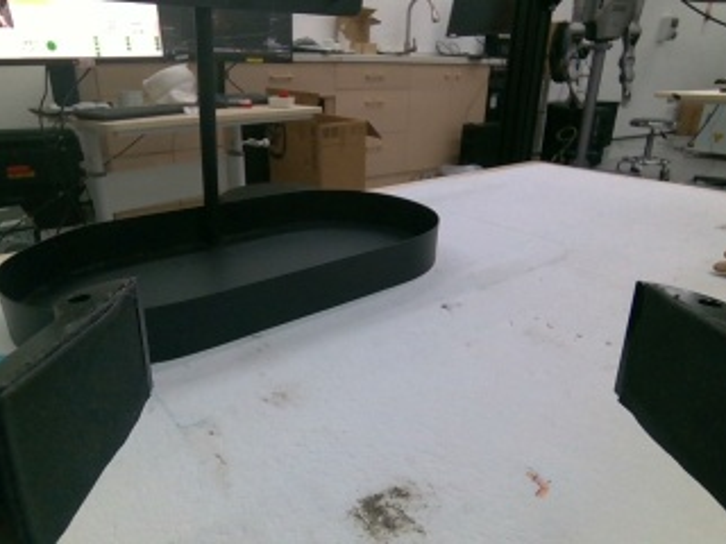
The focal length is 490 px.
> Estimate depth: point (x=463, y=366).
about 0.24 metres
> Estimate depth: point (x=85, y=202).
about 2.51 metres
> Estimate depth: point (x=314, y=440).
about 0.19 metres
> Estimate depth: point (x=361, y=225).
about 0.44 metres
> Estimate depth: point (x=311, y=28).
about 2.83 metres
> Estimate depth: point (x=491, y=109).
about 3.61 metres
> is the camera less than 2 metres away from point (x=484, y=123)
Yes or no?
no
